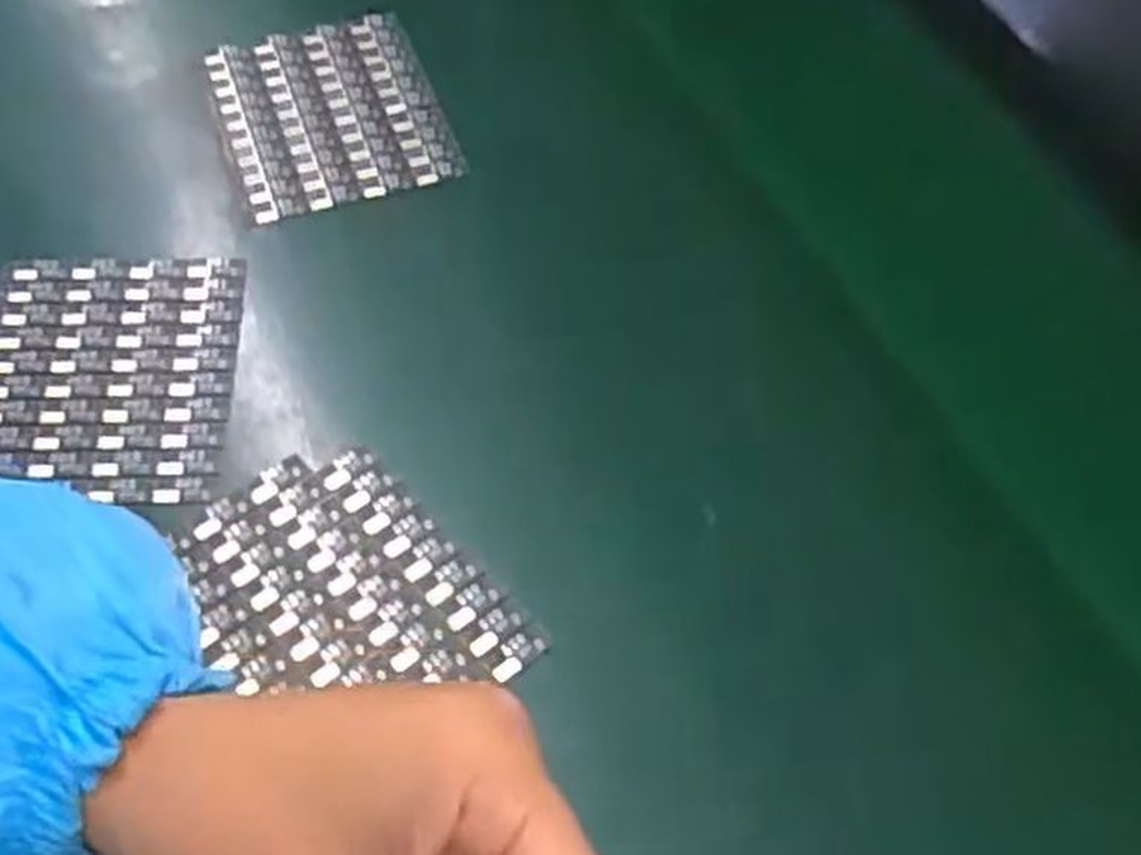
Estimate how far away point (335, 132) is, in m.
0.448
